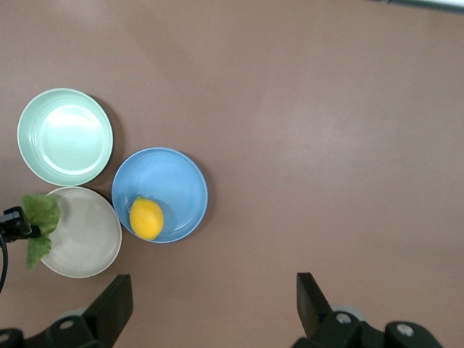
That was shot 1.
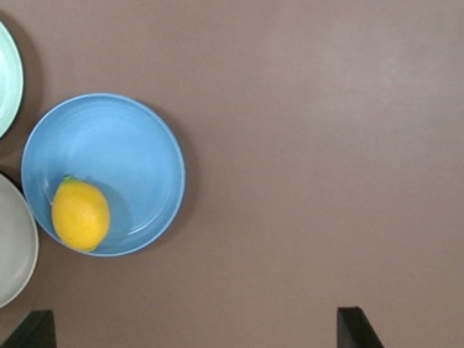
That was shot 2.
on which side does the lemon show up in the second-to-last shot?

left

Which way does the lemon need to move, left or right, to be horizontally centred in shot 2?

right

